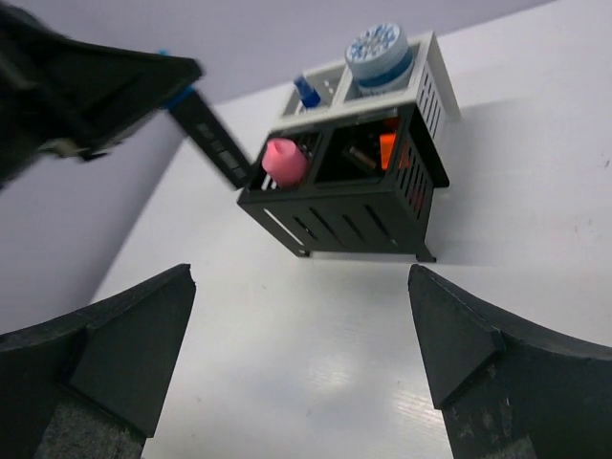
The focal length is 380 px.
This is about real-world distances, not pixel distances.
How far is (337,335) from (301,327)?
5.0 cm

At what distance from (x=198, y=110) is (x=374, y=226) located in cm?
19.3

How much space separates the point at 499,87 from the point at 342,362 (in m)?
0.395

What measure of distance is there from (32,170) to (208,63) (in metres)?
0.412

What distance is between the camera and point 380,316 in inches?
15.68

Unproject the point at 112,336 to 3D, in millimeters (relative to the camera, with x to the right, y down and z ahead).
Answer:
(-50, 27, 91)

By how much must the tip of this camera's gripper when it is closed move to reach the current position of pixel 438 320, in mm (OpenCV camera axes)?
(44, 10, -35)

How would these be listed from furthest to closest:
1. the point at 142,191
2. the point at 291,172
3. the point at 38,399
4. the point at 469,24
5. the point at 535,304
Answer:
1. the point at 142,191
2. the point at 469,24
3. the point at 291,172
4. the point at 535,304
5. the point at 38,399

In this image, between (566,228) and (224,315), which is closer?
(566,228)

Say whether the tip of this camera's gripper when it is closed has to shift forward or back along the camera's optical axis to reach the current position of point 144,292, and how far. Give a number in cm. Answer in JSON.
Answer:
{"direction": "back", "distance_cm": 3.8}

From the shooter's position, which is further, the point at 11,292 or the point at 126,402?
the point at 11,292

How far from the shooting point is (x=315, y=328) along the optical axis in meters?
0.431

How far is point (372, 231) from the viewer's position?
1.244ft

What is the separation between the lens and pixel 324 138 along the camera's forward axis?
39.5cm

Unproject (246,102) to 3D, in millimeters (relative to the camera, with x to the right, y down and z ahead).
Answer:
(-154, -278, 842)

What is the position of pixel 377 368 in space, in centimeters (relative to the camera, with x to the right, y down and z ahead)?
(6.2, 14.0, 36.9)

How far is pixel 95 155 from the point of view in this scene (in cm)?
24.1

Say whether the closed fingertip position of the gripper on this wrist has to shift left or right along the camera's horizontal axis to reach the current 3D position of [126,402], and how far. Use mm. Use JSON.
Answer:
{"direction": "left", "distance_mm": 44}

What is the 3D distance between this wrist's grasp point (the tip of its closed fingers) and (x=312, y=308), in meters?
0.310

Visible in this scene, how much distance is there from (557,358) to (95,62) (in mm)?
272

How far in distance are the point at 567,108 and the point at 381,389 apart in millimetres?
366

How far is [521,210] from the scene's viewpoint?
14.93 inches

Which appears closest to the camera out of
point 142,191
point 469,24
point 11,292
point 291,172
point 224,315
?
point 291,172

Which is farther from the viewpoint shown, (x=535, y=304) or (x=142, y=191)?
(x=142, y=191)

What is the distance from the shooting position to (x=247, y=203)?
1.341 ft

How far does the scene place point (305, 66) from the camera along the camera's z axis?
29.54 inches

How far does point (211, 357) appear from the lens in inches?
19.25
